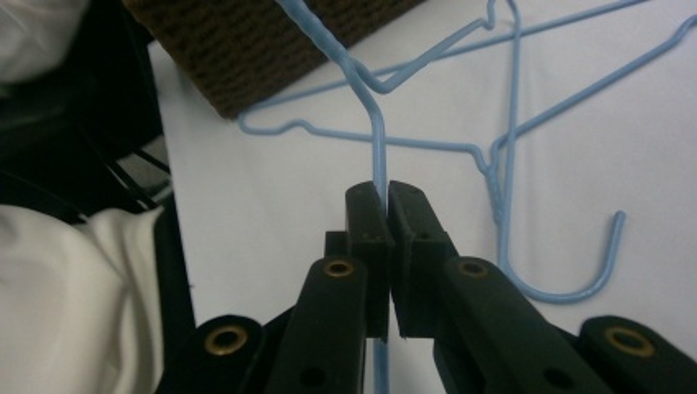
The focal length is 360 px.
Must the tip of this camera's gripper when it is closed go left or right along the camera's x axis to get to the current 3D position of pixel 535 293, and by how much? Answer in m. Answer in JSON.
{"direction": "right", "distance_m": 0.082}

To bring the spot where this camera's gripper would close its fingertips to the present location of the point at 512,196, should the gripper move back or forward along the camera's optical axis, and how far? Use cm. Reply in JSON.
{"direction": "forward", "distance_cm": 9.1}

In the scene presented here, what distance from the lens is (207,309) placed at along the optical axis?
23.7 cm

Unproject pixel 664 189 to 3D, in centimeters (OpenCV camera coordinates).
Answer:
(15.8, -0.3, 17.7)

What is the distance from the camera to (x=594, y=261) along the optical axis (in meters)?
0.17

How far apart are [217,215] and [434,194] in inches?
6.50

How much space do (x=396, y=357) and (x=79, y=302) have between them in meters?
0.26

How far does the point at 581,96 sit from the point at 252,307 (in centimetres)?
24.2

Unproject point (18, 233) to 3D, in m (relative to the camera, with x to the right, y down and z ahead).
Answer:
(-0.304, 0.035, 0.328)

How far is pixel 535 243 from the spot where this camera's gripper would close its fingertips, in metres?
0.12

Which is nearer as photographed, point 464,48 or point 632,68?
point 632,68

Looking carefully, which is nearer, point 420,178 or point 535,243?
point 535,243

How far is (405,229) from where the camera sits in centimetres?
7.8

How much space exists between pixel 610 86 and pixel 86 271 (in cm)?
41.3

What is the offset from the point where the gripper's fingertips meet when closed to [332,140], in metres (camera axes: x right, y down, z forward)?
(-0.020, -0.050, 0.163)

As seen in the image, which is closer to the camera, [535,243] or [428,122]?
[535,243]

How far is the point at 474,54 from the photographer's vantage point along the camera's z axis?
27.0 centimetres

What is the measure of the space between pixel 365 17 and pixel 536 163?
0.647ft

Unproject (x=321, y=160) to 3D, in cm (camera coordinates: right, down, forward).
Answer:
(-2.0, -2.7, 27.0)

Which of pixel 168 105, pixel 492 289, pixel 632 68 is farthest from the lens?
pixel 168 105

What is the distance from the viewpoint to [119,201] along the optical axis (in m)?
0.50

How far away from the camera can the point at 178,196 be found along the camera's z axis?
305mm

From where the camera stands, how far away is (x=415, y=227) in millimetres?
78

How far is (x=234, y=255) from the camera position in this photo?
25.2 cm

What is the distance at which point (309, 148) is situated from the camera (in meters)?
0.28

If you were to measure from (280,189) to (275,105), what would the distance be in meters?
0.10

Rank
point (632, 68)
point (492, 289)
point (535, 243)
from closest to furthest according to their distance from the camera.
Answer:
point (492, 289) < point (535, 243) < point (632, 68)
